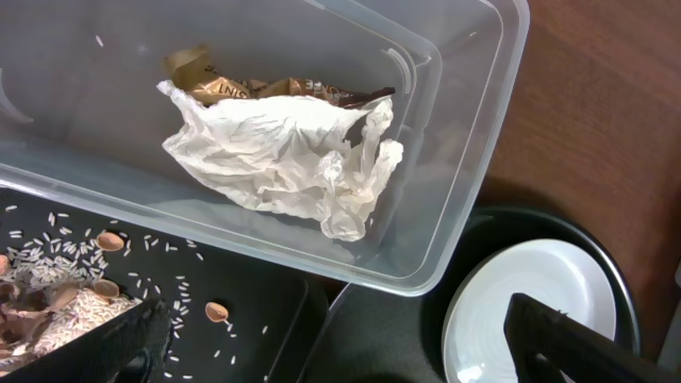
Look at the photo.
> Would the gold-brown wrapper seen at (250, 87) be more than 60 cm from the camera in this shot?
no
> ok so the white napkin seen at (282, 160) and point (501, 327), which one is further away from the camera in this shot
point (501, 327)
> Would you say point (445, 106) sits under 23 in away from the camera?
yes
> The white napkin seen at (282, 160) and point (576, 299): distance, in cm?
~32.5 cm
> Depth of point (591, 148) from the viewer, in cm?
~34.5 cm
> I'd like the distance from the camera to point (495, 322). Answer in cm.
~32.9 cm
